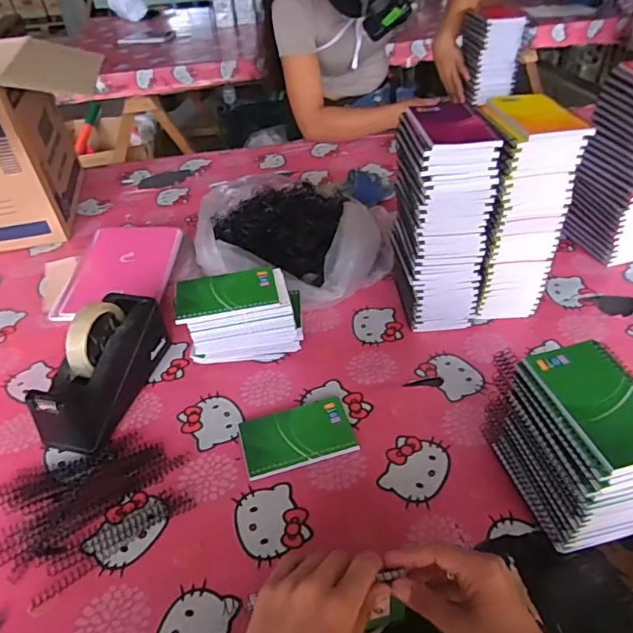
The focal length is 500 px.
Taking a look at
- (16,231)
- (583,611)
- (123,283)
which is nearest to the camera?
(583,611)

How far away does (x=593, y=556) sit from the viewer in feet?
1.607

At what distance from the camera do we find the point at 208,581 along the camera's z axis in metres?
0.496

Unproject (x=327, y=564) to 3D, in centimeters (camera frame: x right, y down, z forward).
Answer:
(0.8, 19.2, 38.8)

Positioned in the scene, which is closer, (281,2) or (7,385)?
(7,385)

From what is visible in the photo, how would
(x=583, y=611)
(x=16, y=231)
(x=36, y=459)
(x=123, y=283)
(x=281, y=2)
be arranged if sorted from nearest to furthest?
(x=583, y=611), (x=36, y=459), (x=123, y=283), (x=16, y=231), (x=281, y=2)

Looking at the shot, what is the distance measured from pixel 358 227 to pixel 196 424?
413 millimetres

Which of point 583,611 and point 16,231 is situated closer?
point 583,611

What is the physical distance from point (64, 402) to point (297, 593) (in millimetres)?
359

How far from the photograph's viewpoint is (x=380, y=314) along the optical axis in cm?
78.2

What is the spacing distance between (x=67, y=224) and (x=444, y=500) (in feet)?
2.896

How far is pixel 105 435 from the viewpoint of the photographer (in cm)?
62.2

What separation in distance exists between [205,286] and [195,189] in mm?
552

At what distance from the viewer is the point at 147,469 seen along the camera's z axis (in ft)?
1.948

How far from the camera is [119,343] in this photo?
25.45 inches

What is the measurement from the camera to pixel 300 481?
1.881 ft

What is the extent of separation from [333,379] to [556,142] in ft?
1.314

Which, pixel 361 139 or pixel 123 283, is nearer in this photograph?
pixel 123 283

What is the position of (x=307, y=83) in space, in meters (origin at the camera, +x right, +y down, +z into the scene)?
(-0.022, -0.569, 1.231)

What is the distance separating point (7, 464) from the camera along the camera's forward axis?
0.619 meters

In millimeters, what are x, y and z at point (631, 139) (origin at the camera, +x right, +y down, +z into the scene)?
(467, -263, 737)

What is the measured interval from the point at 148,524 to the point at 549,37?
2.580 m

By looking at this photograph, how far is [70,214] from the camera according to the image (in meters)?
1.046
